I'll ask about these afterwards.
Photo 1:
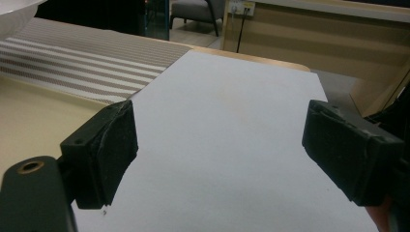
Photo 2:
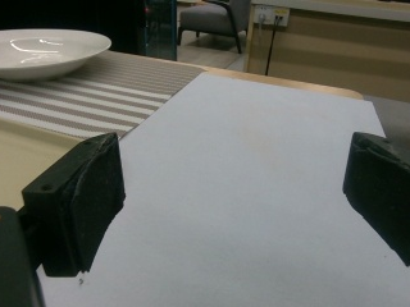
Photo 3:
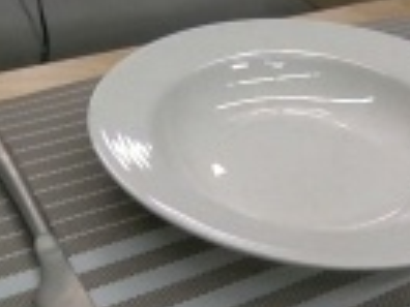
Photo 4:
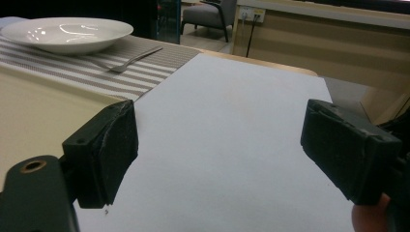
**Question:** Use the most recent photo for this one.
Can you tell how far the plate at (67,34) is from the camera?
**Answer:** 0.439 m

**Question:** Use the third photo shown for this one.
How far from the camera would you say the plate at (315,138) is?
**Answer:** 0.365 m

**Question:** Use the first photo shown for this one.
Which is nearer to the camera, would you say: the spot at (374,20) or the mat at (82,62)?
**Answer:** the mat at (82,62)

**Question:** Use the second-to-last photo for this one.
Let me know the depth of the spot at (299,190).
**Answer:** 0.328 m

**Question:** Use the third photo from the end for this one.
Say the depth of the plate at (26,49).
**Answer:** 0.445 m

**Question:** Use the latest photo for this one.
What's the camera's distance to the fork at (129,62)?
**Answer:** 0.361 m

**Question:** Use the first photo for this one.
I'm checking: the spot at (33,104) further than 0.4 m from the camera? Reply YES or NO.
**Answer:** NO

